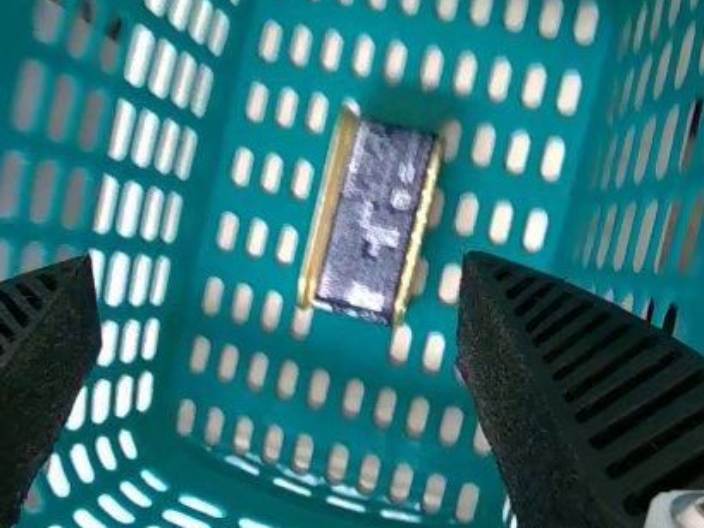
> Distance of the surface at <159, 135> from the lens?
32.5 centimetres
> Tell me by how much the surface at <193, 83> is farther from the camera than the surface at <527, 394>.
24.1 centimetres
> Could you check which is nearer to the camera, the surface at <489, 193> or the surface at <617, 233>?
the surface at <617, 233>
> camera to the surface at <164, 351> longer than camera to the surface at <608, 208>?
yes
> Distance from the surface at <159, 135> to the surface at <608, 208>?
21.1 centimetres
